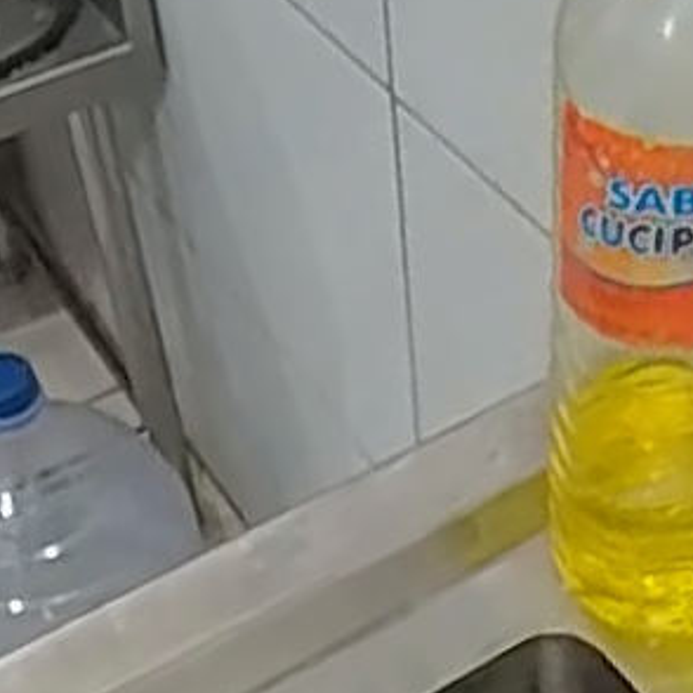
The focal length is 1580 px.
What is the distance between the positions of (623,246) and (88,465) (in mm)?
1178

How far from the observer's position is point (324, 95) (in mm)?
1493

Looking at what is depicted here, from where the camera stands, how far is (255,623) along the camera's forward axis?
0.602 meters

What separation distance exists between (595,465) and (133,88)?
903 millimetres

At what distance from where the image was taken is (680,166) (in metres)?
0.436

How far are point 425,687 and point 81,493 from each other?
3.438 ft

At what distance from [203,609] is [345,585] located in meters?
0.055

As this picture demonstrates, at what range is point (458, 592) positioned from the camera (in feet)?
2.060

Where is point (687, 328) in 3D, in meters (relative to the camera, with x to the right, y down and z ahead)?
(0.104, -0.005, 0.481)

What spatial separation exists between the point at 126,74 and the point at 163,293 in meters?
0.311

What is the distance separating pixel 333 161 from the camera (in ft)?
5.104

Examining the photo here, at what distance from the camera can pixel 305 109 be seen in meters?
1.503

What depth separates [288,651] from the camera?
0.602 m

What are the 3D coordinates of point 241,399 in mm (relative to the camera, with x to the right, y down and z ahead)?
(-114, 57, 1730)

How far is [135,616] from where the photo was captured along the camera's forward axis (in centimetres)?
61.5

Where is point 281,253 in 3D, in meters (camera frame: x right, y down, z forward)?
(-0.067, -0.096, 1.632)

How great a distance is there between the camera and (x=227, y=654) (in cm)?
59.6
